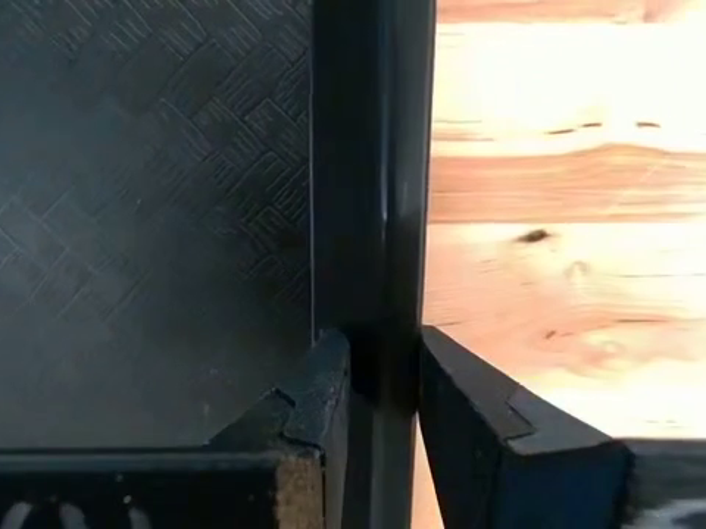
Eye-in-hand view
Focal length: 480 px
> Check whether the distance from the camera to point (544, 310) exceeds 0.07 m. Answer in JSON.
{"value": true}
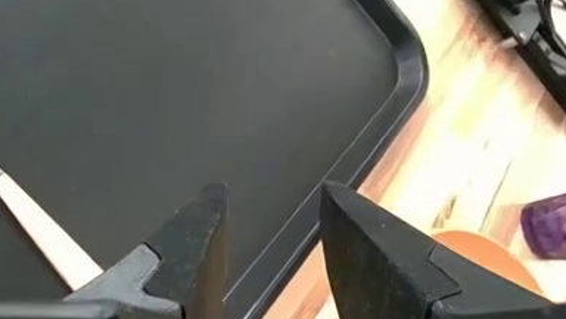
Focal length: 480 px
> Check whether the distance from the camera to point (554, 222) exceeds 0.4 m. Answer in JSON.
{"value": true}
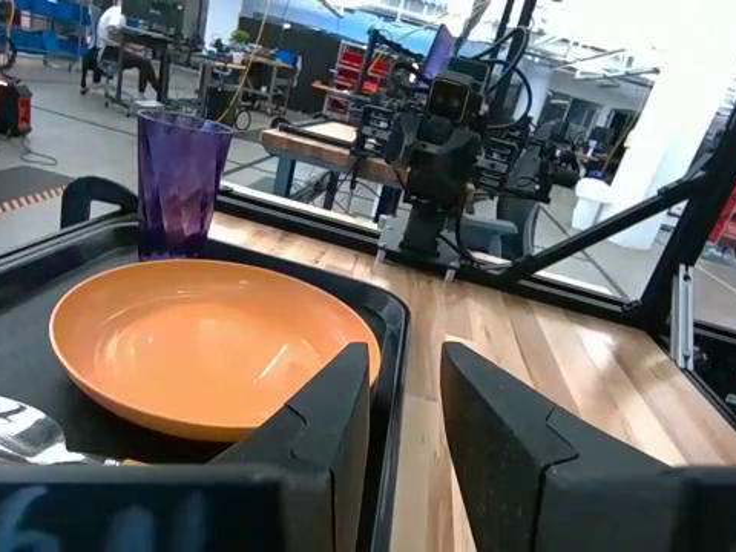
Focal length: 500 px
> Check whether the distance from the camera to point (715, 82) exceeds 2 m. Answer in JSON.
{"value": true}
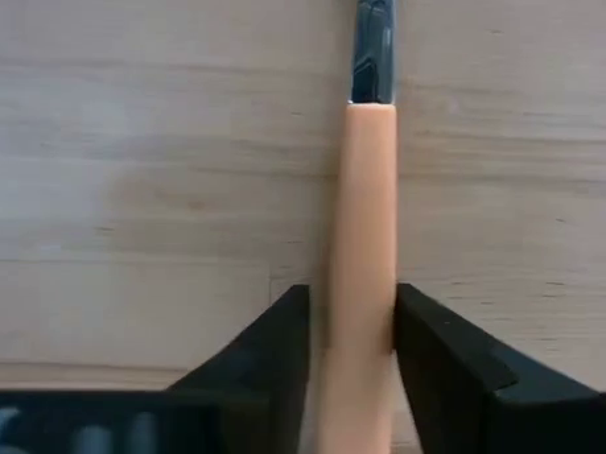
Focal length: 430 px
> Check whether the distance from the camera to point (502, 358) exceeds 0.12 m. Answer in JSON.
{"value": false}
